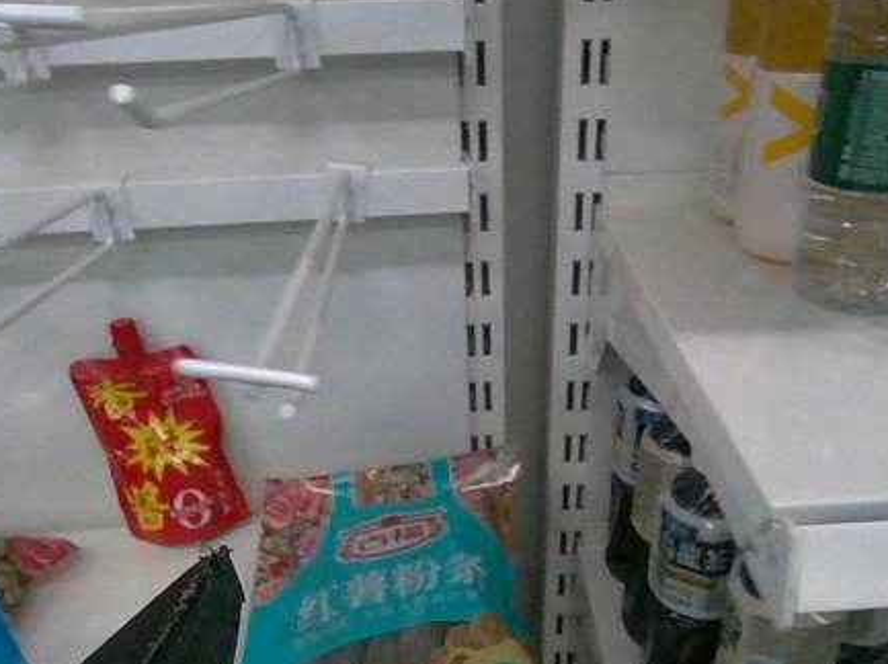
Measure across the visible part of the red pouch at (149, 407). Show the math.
Physical size ~ 17.4 cm
Edge pixels: (117, 323), (201, 541)
Size in the image = sqrt((201 - 117)**2 + (541 - 323)**2) = 234 px
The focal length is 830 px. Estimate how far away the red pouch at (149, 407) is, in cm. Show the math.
Depth = focal length * physical size / size in the image = 830 * 17.4 / 234 = 61.7 cm
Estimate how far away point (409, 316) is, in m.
0.596
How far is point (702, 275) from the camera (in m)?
0.450
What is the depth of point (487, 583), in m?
0.524
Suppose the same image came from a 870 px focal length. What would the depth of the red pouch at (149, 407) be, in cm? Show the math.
Depth = focal length * physical size / size in the image = 870 * 17.4 / 234 = 64.7 cm
